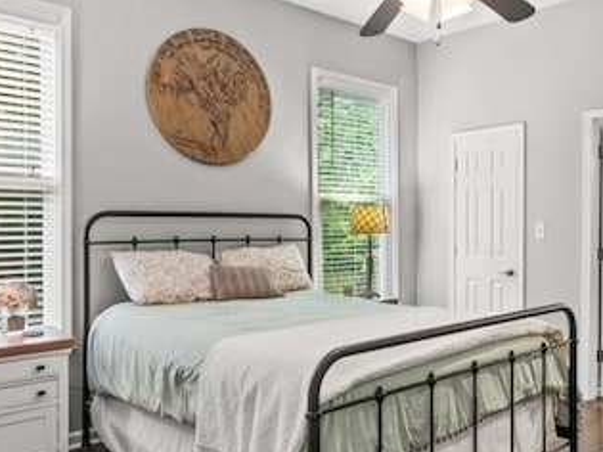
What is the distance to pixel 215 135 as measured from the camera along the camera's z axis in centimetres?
441

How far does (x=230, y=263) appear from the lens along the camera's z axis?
409cm

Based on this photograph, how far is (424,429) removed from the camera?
226 centimetres

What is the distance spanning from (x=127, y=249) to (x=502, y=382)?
2506 mm

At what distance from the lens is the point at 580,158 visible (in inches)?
173

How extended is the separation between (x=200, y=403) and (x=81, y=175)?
1.99 meters

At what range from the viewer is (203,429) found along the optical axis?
236 centimetres

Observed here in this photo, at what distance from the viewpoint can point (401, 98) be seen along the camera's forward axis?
560 centimetres

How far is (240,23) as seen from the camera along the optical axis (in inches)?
179

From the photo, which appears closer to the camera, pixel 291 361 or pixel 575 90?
pixel 291 361

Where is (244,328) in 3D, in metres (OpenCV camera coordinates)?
(-0.25, 0.46, 2.76)

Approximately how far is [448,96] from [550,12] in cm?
115

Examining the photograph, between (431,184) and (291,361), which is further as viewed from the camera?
(431,184)

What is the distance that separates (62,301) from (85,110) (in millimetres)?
1159

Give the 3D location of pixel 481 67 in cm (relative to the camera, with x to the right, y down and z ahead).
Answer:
(157, -137, 513)

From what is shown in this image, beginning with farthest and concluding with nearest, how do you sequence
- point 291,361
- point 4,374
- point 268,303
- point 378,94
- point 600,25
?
point 378,94, point 600,25, point 268,303, point 4,374, point 291,361

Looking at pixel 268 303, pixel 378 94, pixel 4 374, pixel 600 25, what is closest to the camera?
pixel 4 374

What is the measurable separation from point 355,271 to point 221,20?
2311 mm

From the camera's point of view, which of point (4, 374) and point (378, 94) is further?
point (378, 94)

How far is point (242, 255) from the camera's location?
4191 millimetres

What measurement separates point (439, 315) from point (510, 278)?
2.21m

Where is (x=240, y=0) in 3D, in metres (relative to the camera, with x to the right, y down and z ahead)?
(-0.43, -1.64, 4.54)

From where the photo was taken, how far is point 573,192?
4.45 m
